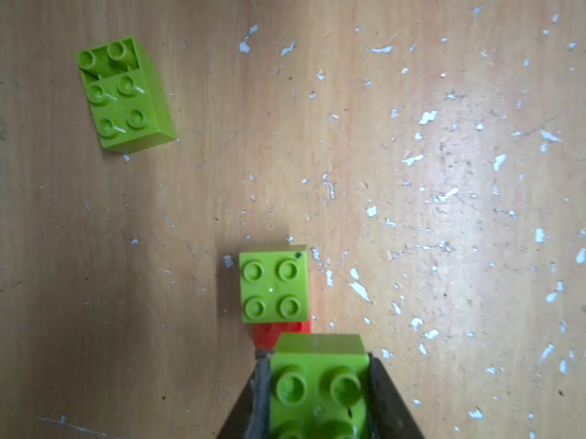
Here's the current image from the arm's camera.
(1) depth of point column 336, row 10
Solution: 0.155 m
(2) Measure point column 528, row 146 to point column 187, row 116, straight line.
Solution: 0.204 m
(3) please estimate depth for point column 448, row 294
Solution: 0.163 m
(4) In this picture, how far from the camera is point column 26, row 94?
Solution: 0.169 m
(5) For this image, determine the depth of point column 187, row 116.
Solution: 0.164 m
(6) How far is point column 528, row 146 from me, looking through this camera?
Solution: 0.154 m
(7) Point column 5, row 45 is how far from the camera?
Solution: 0.168 m
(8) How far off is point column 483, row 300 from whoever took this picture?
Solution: 0.162 m
